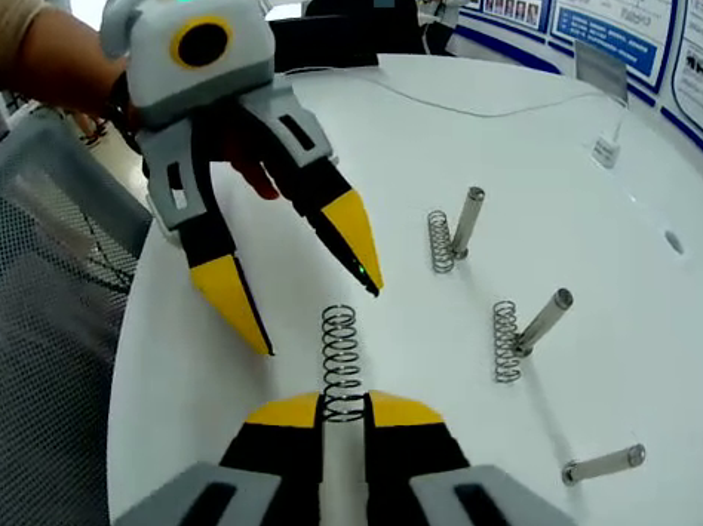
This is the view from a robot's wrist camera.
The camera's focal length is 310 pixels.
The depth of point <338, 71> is 0.527 metres.
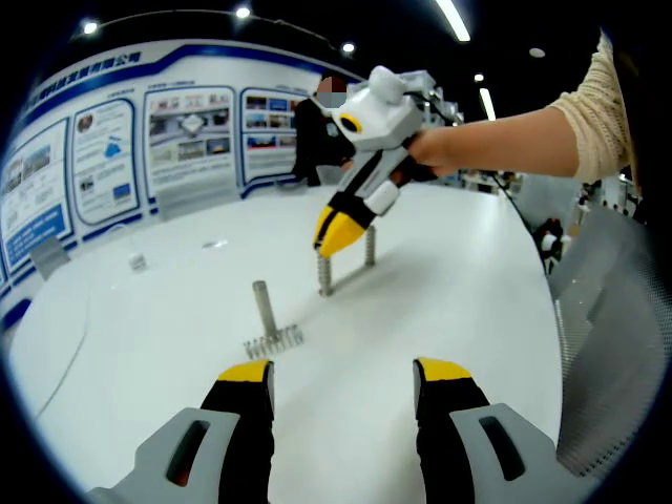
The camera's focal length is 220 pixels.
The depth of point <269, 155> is 2.135 metres.
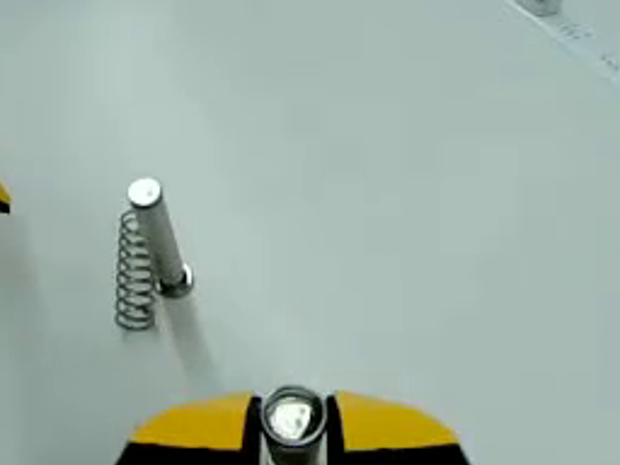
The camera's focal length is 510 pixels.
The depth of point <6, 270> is 0.203 metres.
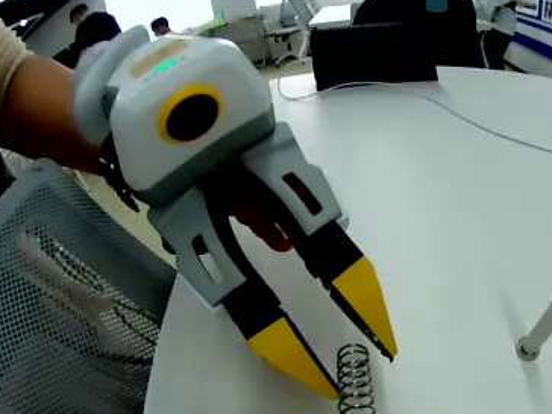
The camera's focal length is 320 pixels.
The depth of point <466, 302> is 0.174 metres.
